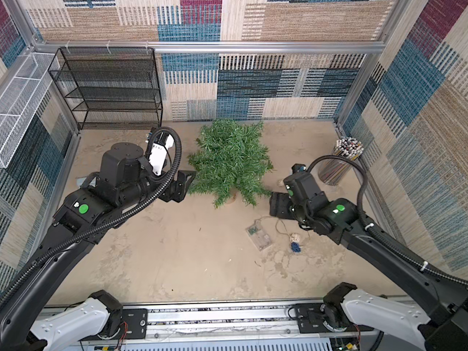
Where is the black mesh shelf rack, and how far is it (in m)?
(95, 83), 1.105 m
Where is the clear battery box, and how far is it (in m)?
(256, 231), 0.909 m
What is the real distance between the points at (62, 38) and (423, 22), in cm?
112.8
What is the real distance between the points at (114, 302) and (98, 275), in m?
0.19
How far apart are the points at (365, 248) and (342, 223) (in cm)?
5.4
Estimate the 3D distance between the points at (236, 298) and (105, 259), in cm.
41.5
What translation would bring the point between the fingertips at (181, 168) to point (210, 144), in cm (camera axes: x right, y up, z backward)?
7.4, 6.0, -7.6
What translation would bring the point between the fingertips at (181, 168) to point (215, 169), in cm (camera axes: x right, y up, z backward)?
8.9, -0.9, -9.2
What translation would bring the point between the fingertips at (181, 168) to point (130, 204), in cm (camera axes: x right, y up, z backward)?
-8.5, -5.7, 15.2
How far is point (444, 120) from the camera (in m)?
0.74
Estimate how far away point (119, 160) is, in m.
0.45
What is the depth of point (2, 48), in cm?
82.5
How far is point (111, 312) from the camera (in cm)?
63.9
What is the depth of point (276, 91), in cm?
116.5
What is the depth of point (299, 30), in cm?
95.0
